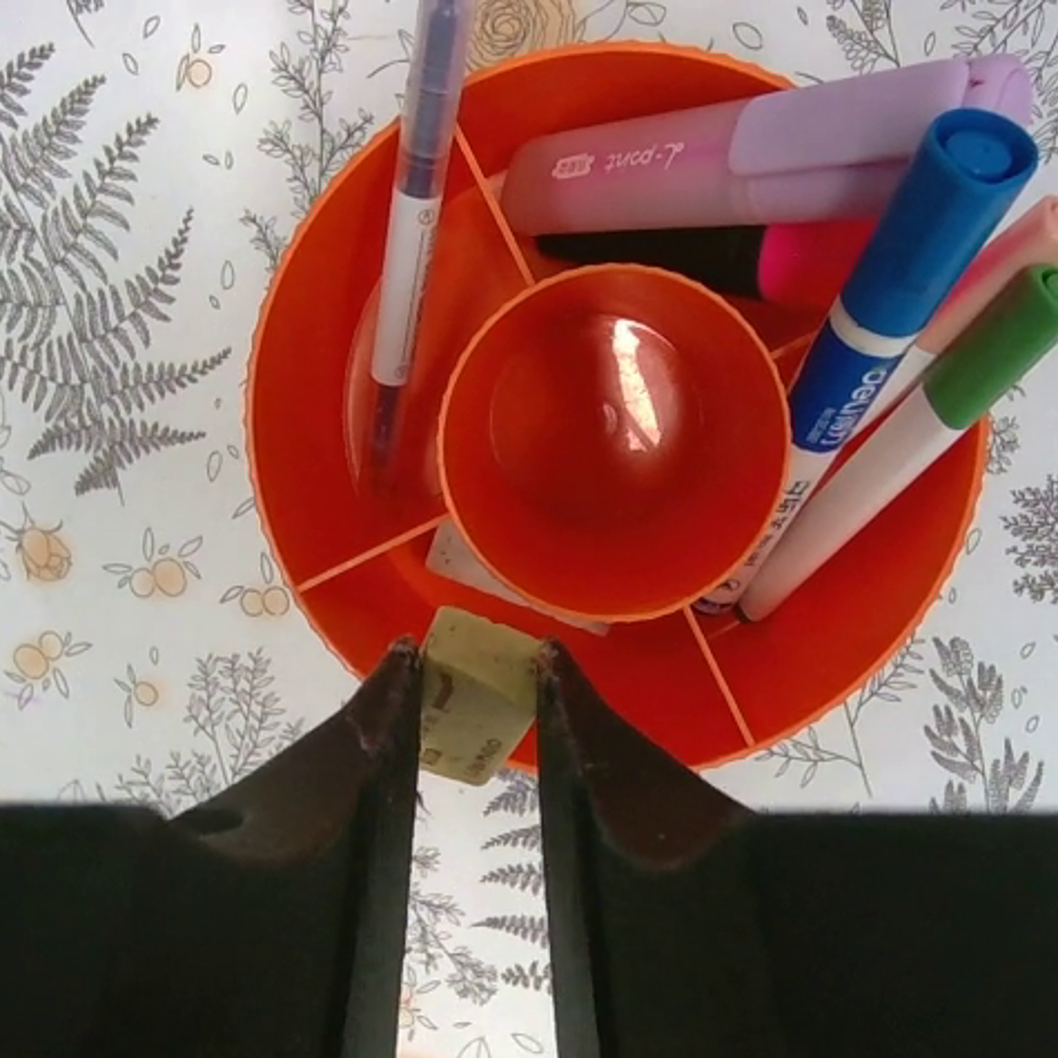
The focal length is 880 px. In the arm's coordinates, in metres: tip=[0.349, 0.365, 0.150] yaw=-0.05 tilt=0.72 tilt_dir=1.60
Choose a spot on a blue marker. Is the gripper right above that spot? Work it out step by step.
Blue marker: pixel (889, 290)
Going straight down, the gripper lands at: (480, 656)
Error right in the picture ~ 0.063 m
Error up in the picture ~ 0.059 m
Picture right, in the arm's axes = (cos(yaw), sin(yaw)) = (cos(-0.05), sin(-0.05)) = (0.999, -0.050)
Picture up, in the arm's axes = (-sin(yaw), cos(yaw)) = (0.050, 0.999)
Move = error right * picture right + error up * picture up = 0.063 * (0.999, -0.050) + 0.059 * (0.050, 0.999) = (0.066, 0.056) m
New position = tip + move = (0.349, 0.365) + (0.066, 0.056) = (0.415, 0.421) m
Distance to move = sqrt(0.066**2 + 0.056**2) = 0.087 m
Lined up (within 0.02 m)? 0.087 >= 0.02, so no
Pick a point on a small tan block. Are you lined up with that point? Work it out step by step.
Small tan block: pixel (473, 691)
Going straight down, the gripper lands at: (480, 656)
Error right in the picture ~ -0.001 m
Error up in the picture ~ -0.005 m
Picture right, in the arm's axes = (cos(yaw), sin(yaw)) = (cos(-0.05), sin(-0.05)) = (0.999, -0.050)
Picture up, in the arm's axes = (-sin(yaw), cos(yaw)) = (0.050, 0.999)
Move = error right * picture right + error up * picture up = -0.001 * (0.999, -0.050) + (-0.005) * (0.050, 0.999) = (-0.001, -0.005) m
New position = tip + move = (0.349, 0.365) + (-0.001, -0.005) = (0.348, 0.360) m
Distance to move = sqrt((-0.001)**2 + (-0.005)**2) = 0.005 m
Lined up (within 0.02 m)? 0.005 < 0.02, so yes
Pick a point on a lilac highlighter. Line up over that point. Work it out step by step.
Lilac highlighter: pixel (778, 145)
Going straight down, the gripper lands at: (480, 656)
Error right in the picture ~ 0.050 m
Error up in the picture ~ 0.086 m
Picture right, in the arm's axes = (cos(yaw), sin(yaw)) = (cos(-0.05), sin(-0.05)) = (0.999, -0.050)
Picture up, in the arm's axes = (-sin(yaw), cos(yaw)) = (0.050, 0.999)
Move = error right * picture right + error up * picture up = 0.050 * (0.999, -0.050) + 0.086 * (0.050, 0.999) = (0.054, 0.083) m
New position = tip + move = (0.349, 0.365) + (0.054, 0.083) = (0.403, 0.448) m
Distance to move = sqrt(0.054**2 + 0.083**2) = 0.099 m
Lined up before moving (within 0.02 m)? 0.099 >= 0.02, so no
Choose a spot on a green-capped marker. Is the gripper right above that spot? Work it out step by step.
Green-capped marker: pixel (934, 413)
Going straight down, the gripper lands at: (480, 656)
Error right in the picture ~ 0.084 m
Error up in the picture ~ 0.041 m
Picture right, in the arm's axes = (cos(yaw), sin(yaw)) = (cos(-0.05), sin(-0.05)) = (0.999, -0.050)
Picture up, in the arm's axes = (-sin(yaw), cos(yaw)) = (0.050, 0.999)
Move = error right * picture right + error up * picture up = 0.084 * (0.999, -0.050) + 0.041 * (0.050, 0.999) = (0.086, 0.037) m
New position = tip + move = (0.349, 0.365) + (0.086, 0.037) = (0.435, 0.402) m
Distance to move = sqrt(0.086**2 + 0.037**2) = 0.094 m
Lined up (within 0.02 m)? 0.094 >= 0.02, so no
